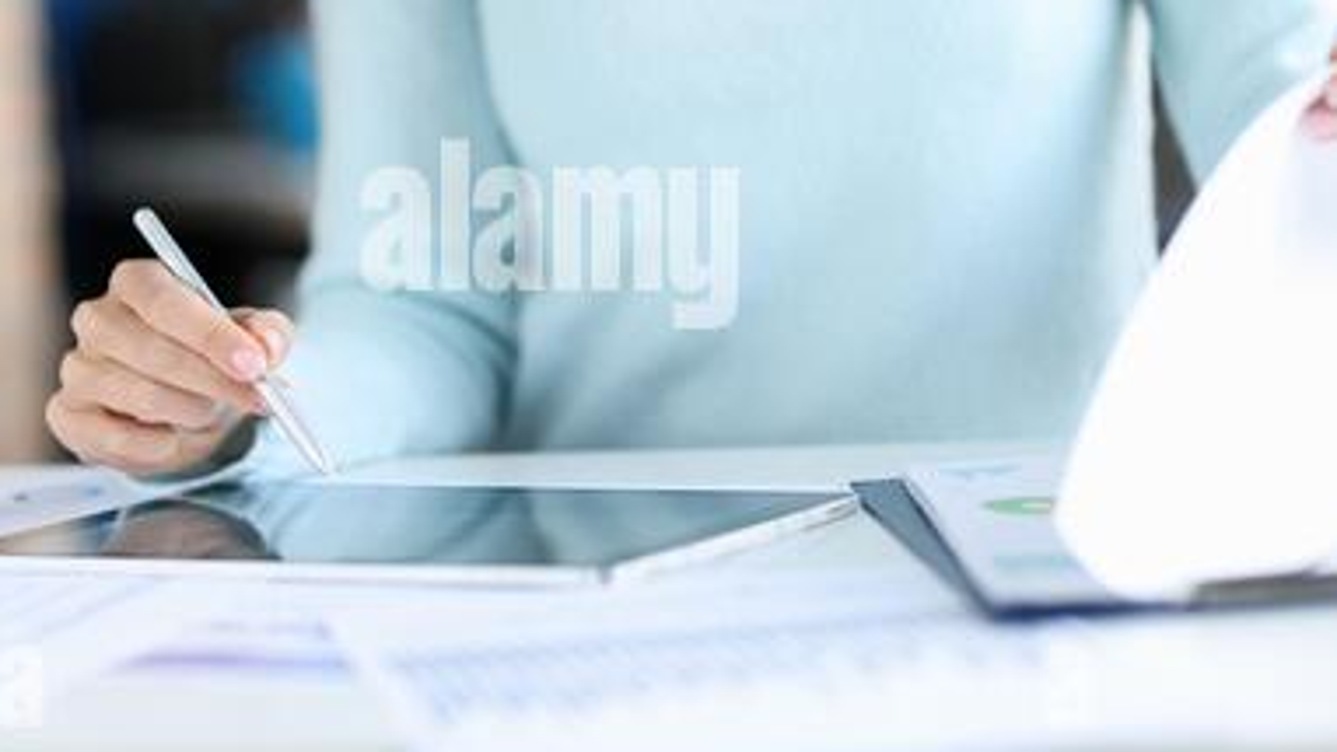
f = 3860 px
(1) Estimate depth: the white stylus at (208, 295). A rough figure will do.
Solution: Around 130 centimetres
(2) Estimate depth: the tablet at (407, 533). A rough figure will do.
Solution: Around 120 centimetres
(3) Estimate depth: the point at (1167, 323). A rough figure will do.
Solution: Around 108 centimetres
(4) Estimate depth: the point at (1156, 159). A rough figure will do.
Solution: Around 153 centimetres
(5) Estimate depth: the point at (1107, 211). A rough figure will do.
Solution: Around 152 centimetres
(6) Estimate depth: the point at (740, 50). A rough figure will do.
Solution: Around 154 centimetres
